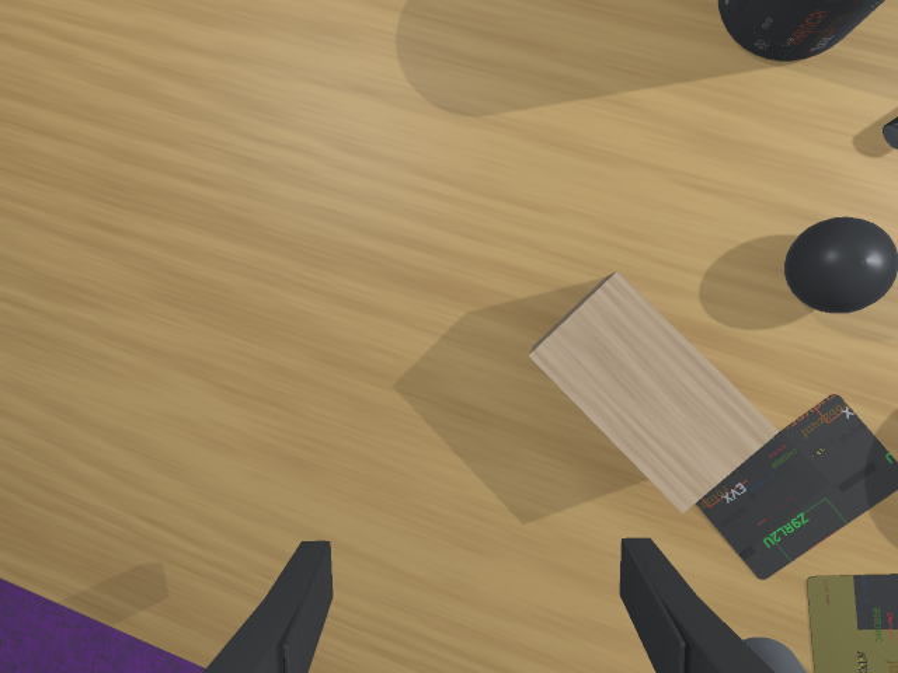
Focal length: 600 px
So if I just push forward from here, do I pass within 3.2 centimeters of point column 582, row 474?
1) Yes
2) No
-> 2
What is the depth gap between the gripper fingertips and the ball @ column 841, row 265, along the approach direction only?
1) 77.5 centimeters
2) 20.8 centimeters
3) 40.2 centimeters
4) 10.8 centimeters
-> 4
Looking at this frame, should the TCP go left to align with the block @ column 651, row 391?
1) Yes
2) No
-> 2
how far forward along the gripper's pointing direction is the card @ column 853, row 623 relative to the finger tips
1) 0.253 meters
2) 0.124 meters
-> 2
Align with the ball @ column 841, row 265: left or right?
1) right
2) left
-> 1
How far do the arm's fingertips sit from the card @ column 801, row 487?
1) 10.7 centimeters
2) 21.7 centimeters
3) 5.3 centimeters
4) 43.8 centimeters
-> 2
